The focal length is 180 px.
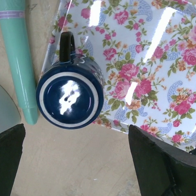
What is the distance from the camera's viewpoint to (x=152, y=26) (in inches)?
10.19

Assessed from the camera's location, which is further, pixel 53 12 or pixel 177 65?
pixel 177 65

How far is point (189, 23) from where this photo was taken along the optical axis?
0.854 feet

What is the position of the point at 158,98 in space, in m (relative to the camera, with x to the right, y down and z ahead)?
(0.101, 0.000, 0.298)

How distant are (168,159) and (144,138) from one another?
3.2 centimetres

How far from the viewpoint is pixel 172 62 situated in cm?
27.8

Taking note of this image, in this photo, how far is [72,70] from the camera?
0.192 m

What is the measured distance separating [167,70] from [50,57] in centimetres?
18.3

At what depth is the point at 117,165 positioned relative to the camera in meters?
0.349

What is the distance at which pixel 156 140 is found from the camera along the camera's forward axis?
11.0 centimetres

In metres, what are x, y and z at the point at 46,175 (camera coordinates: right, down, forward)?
(-0.107, 0.162, 0.355)

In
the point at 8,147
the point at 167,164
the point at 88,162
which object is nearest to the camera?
the point at 167,164

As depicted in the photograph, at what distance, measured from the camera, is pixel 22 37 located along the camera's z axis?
23.5cm

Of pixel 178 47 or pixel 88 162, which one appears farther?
pixel 88 162

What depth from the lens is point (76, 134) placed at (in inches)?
12.69

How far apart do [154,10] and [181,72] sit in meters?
0.104

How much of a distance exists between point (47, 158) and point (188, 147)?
265mm
